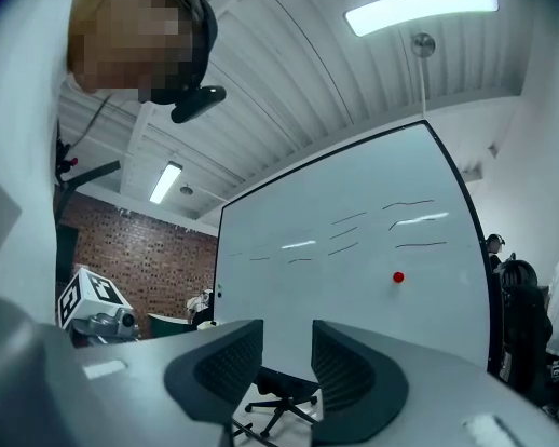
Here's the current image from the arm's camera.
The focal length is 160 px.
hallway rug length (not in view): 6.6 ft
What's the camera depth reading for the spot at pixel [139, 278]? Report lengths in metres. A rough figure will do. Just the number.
2.7
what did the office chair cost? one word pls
Unknown
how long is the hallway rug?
The hallway rug is 6.6 ft long.
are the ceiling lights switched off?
No, the ceiling lights are on.
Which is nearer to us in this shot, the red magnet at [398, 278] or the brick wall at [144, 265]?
red magnet
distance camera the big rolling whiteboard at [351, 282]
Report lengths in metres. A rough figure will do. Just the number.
0.5
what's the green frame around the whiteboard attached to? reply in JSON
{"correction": "the whiteboard's frame is black, not green", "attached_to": "the edges of the whiteboard"}
